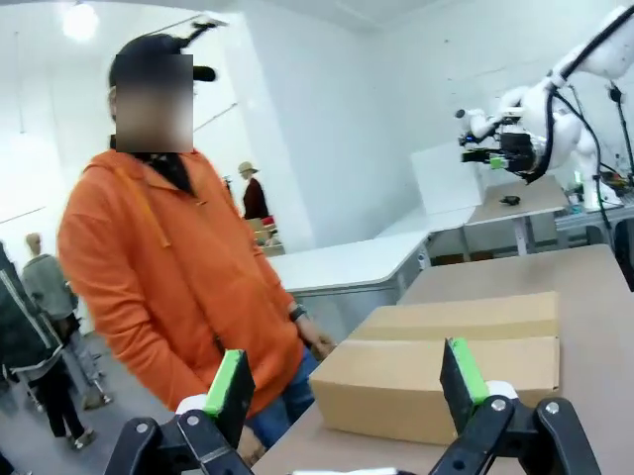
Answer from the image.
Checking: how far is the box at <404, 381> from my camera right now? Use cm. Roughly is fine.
41 cm, roughly.
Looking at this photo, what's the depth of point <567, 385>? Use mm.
About 405 mm from the camera.
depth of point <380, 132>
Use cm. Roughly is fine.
About 272 cm from the camera.
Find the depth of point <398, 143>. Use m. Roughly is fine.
Around 2.93 m.
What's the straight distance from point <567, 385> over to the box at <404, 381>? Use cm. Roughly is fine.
Around 26 cm.
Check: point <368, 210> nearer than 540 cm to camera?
Yes.
